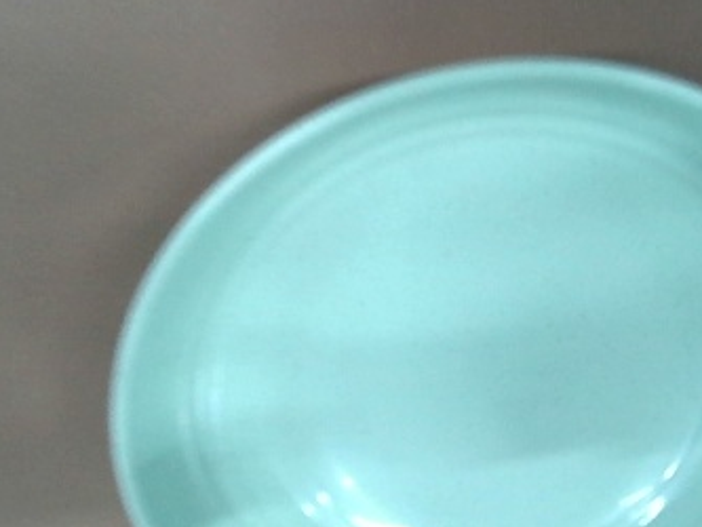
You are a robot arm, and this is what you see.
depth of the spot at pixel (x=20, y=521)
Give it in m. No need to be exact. 0.25
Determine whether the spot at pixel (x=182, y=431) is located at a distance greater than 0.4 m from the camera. no
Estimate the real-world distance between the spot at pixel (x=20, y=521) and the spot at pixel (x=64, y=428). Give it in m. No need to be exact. 0.04
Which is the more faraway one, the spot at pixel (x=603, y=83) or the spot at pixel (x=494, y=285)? spot at pixel (x=494, y=285)
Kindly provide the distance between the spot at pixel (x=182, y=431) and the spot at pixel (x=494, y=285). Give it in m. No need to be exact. 0.09
